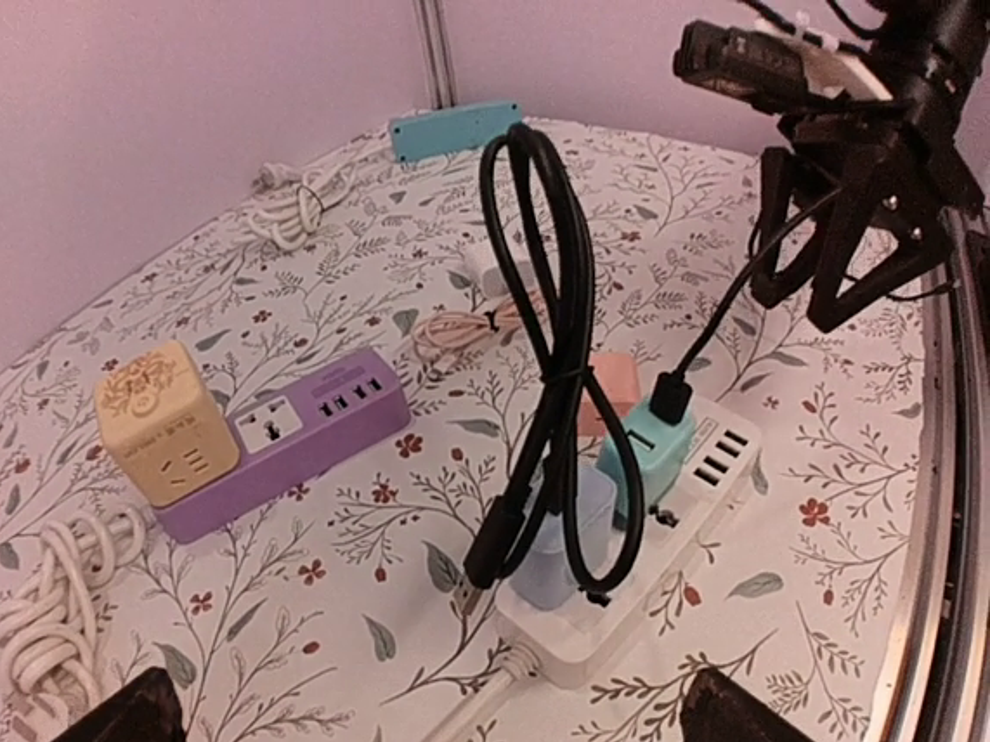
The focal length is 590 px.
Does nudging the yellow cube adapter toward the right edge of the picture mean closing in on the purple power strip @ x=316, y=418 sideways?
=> yes
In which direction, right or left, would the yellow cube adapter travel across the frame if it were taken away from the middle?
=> left
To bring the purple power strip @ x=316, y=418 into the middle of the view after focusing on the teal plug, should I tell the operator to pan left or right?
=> left
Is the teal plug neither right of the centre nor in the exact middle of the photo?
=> no
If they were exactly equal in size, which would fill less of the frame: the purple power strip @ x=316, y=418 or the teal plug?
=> the purple power strip
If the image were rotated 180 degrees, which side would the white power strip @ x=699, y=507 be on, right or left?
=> left
